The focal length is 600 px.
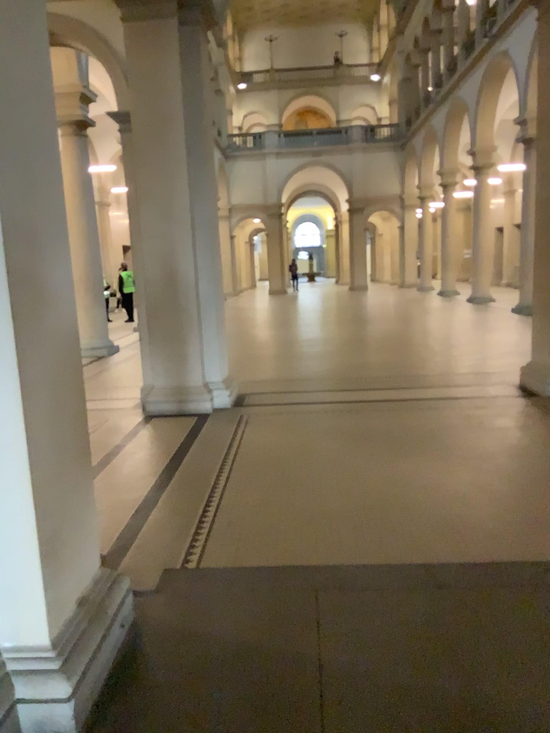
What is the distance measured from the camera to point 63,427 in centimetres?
224

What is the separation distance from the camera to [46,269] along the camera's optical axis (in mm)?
2061

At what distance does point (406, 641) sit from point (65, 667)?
1304 millimetres

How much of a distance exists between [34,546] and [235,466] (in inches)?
101

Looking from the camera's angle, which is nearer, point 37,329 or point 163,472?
point 37,329

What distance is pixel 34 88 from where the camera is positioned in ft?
6.53

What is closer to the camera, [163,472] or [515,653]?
[515,653]

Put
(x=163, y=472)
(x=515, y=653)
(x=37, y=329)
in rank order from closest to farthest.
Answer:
(x=37, y=329), (x=515, y=653), (x=163, y=472)

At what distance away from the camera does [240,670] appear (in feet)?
7.51

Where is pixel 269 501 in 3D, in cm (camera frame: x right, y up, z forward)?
(-3, -92, 386)

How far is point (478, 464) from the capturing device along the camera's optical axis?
4367 millimetres

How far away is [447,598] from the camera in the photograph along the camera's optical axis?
2.70 m

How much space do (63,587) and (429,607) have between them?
155cm

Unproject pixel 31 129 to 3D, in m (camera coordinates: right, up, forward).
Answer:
(-0.79, 0.75, 1.96)

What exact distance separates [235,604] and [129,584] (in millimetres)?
550

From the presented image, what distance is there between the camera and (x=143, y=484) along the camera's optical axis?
4.23 m

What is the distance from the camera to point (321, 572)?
2.96 metres

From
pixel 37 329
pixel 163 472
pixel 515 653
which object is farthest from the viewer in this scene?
pixel 163 472

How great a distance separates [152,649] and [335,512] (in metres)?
1.51

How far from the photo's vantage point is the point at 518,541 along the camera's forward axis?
3188 millimetres

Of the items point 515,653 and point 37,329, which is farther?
point 515,653

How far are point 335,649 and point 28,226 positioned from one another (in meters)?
1.95

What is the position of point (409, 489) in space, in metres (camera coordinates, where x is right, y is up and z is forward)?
(0.90, -0.87, 3.96)
